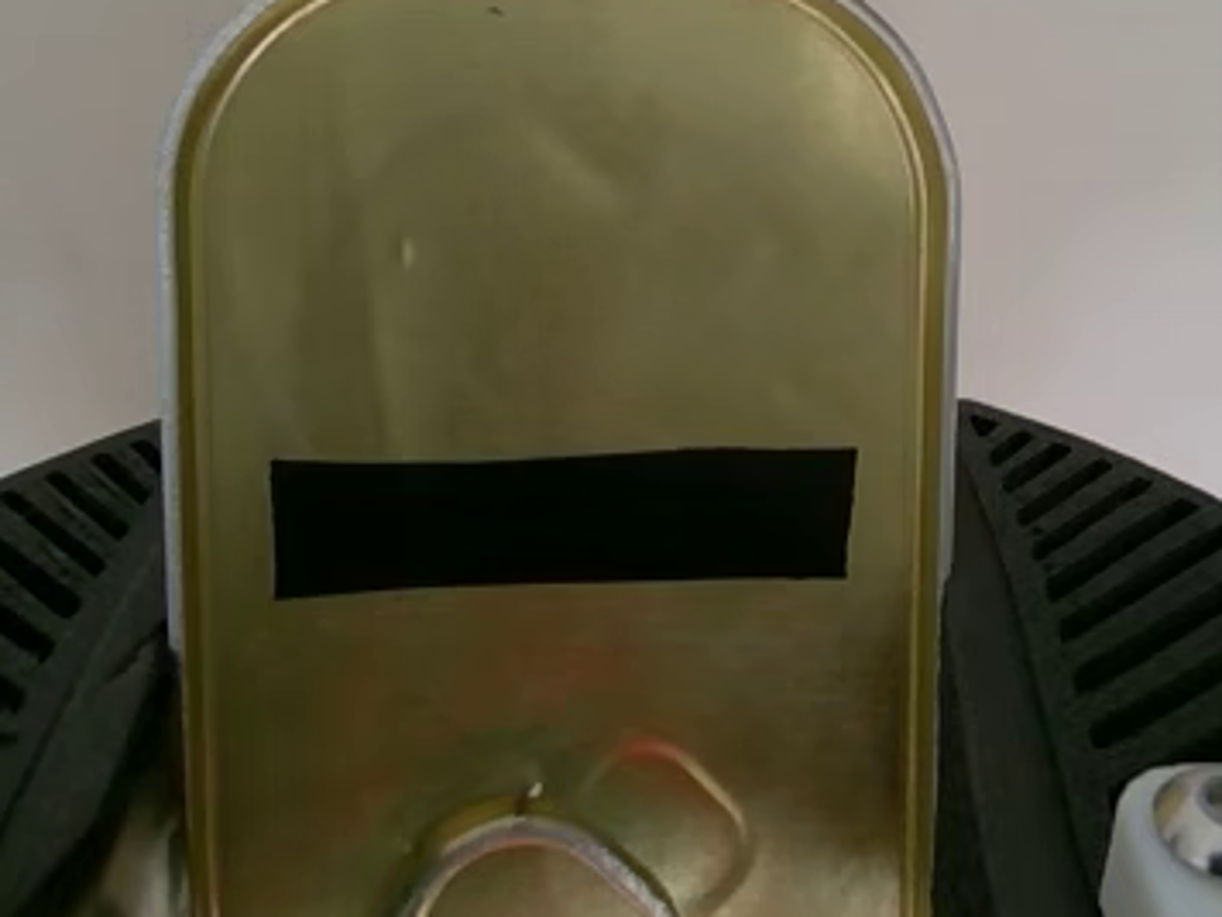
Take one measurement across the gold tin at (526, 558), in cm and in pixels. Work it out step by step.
Physical span ≈ 5.7 cm
Endpoints: (173, 558), (949, 558)
Span in the image = 949 - 173 = 776 px
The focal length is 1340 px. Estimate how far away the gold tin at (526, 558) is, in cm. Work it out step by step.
Distance from the camera = focal length × physical span / span in the image = 1340 × 5.7 / 776 = 9.8 cm
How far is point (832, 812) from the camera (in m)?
0.101
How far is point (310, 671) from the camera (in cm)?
9.5
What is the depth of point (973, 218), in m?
0.187
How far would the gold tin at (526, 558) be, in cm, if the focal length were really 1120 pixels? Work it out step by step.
Distance from the camera = focal length × physical span / span in the image = 1120 × 5.7 / 776 = 8.2 cm
